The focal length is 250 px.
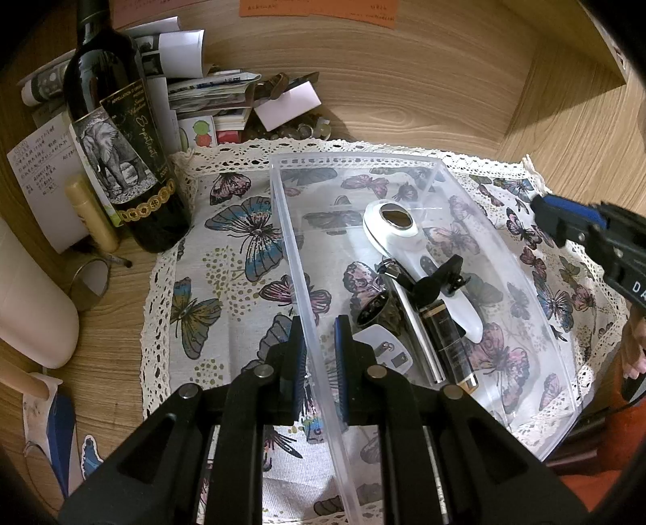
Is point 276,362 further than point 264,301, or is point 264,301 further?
point 264,301

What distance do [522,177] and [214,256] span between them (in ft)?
1.80

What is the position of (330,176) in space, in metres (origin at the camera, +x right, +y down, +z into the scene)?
(0.007, -0.071, 0.200)

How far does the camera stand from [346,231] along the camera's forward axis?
23.9cm

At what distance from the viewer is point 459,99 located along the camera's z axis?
324 millimetres

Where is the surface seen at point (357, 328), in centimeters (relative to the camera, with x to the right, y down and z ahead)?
(2.6, 5.0, 18.0)

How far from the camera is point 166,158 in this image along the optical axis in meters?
0.18

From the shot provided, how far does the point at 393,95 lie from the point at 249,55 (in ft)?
0.73

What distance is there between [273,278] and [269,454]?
0.14 m

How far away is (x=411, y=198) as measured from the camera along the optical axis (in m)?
0.24

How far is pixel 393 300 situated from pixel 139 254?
0.830ft

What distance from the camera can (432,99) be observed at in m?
0.32

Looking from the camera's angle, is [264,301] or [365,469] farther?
[264,301]

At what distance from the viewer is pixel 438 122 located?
36.2 cm

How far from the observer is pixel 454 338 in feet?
0.53

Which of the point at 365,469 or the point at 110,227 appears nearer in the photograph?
the point at 365,469

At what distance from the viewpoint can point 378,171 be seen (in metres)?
0.20

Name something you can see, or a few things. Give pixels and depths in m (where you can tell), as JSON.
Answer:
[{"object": "elephant label", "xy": [120, 161], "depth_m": 0.129}, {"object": "wooden back wall", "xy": [403, 81], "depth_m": 0.296}, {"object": "white lace-edged butterfly-print cloth", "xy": [227, 259]}]
